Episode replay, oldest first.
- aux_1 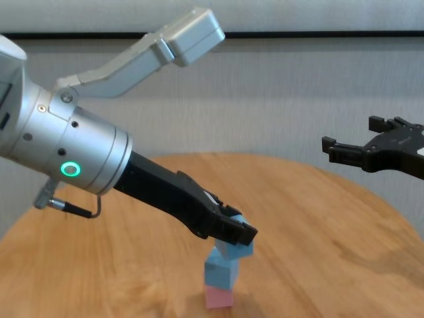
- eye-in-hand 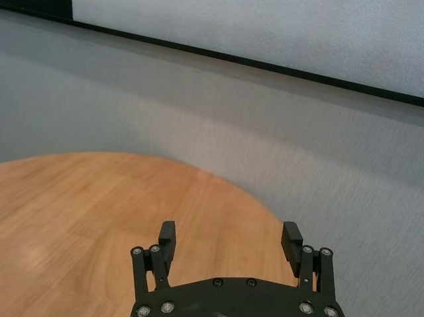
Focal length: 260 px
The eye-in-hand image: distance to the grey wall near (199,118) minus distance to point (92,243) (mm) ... 203
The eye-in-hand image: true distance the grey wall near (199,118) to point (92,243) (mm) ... 313
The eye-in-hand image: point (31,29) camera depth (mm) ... 672
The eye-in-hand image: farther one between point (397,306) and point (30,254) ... point (397,306)
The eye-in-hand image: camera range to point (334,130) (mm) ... 439
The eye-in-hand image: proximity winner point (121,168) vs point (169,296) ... point (169,296)
